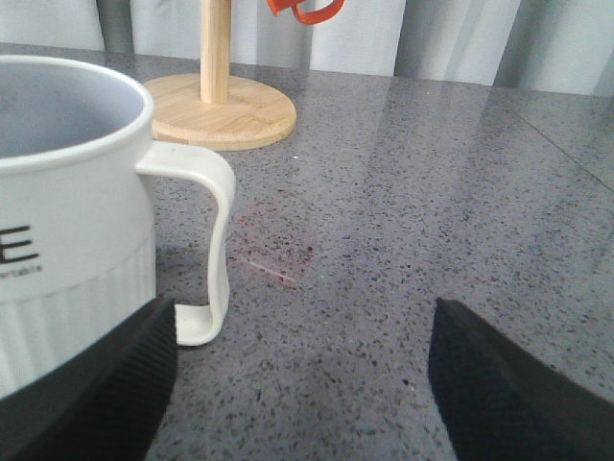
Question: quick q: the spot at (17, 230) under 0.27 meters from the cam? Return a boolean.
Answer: True

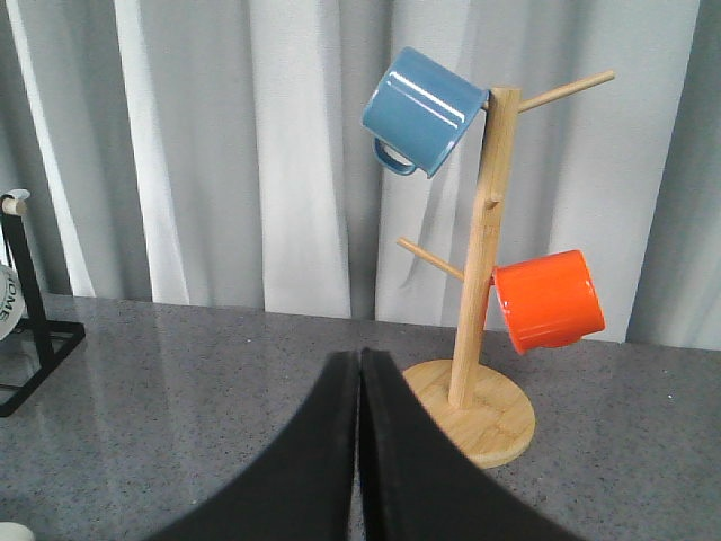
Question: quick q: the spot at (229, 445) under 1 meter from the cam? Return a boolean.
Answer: True

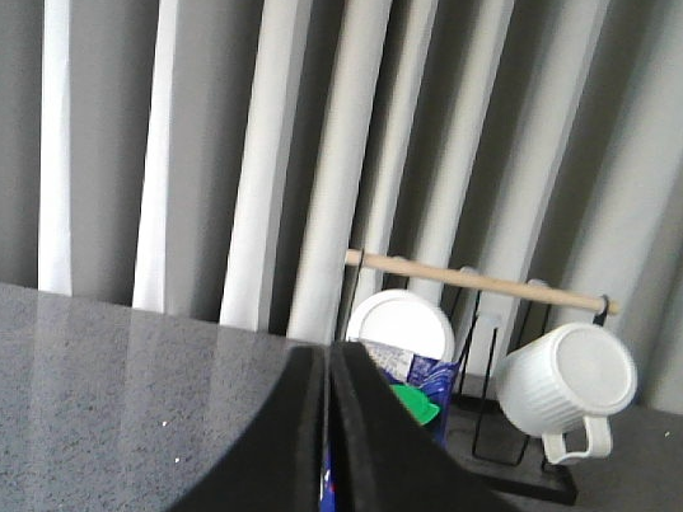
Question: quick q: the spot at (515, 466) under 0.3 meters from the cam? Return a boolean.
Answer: False

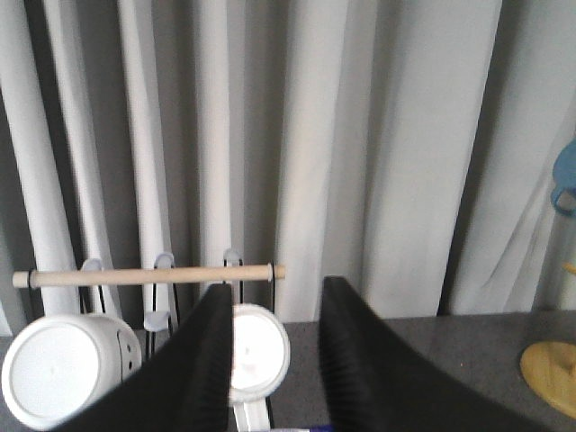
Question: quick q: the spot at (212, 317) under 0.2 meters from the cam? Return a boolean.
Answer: True

